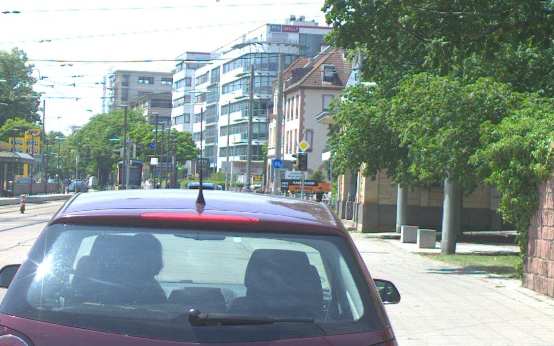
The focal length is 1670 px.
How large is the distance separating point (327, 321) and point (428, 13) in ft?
80.2

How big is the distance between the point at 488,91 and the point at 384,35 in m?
9.28

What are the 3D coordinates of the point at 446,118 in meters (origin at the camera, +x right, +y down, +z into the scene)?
(4.14, -1.32, 40.95)

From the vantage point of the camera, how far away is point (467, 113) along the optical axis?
1621 inches

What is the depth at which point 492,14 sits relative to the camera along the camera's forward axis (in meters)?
32.1

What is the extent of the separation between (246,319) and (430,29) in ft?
76.3

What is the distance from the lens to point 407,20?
101 ft

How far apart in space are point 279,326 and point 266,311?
26cm

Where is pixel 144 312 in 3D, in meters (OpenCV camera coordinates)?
(-0.47, 0.49, 5.95)

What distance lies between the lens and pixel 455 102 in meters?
41.8

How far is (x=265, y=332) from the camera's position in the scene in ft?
18.3

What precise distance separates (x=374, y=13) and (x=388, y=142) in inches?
938

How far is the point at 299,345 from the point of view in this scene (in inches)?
218

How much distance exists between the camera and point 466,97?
39692 mm

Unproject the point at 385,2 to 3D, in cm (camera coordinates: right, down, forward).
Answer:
(184, -288, 2851)

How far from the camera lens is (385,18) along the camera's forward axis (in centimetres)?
2994

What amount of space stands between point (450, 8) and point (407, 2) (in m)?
1.05

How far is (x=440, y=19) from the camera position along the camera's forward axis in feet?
98.9
